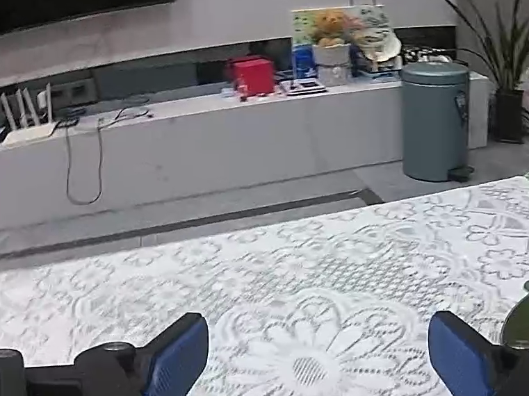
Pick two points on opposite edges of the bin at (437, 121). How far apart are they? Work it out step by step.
Real size ~ 24.5 cm
Edges: (401, 120), (468, 119)
Apparent size = sqrt((468 - 401)**2 + (120 - 119)**2) = 67 px
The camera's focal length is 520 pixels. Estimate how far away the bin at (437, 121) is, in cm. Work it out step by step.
Depth = focal length * real size / apparent size = 520 * 24.5 / 67 = 190.1 cm
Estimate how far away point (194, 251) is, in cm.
65.5
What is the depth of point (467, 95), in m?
1.77
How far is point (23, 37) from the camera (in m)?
1.67
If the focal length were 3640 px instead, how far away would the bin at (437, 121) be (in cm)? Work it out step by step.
Depth = focal length * real size / apparent size = 3640 * 24.5 / 67 = 1331.0 cm
